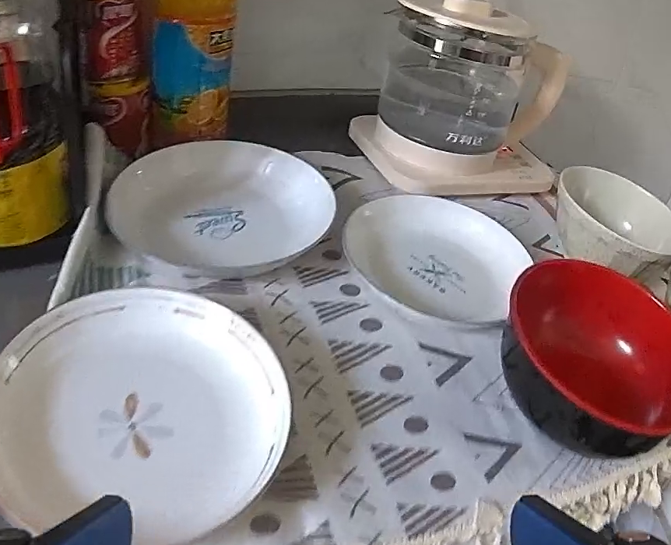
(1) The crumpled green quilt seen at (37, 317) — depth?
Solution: Crumpled green quilt not visible
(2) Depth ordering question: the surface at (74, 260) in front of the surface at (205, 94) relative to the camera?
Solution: Yes
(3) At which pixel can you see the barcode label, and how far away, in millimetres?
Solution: Not in frame
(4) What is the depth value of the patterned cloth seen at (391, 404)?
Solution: 399mm
